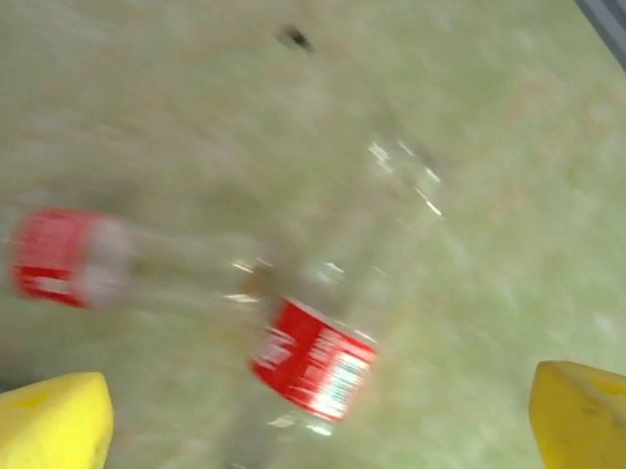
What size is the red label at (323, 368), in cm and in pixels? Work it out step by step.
True size ~ 5.8 cm
Opposite edges: (267, 335), (357, 388)
Size in pixels = sqrt((357 - 267)**2 + (388 - 335)**2) = 104 px
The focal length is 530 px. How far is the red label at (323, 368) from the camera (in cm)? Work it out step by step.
Depth = focal length * true size / size in pixels = 530 * 5.8 / 104 = 29.6 cm
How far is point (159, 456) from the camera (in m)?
0.341
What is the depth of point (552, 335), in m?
0.322
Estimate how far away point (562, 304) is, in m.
0.326
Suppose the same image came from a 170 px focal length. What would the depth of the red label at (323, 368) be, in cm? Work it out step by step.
Depth = focal length * true size / size in pixels = 170 * 5.8 / 104 = 9.5 cm
